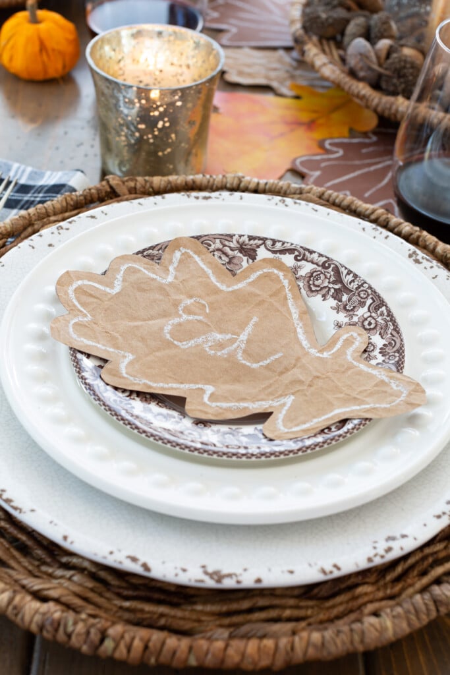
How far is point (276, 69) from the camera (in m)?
1.102
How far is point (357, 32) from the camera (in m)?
0.974
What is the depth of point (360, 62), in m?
0.920
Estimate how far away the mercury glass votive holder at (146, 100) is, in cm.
81.3
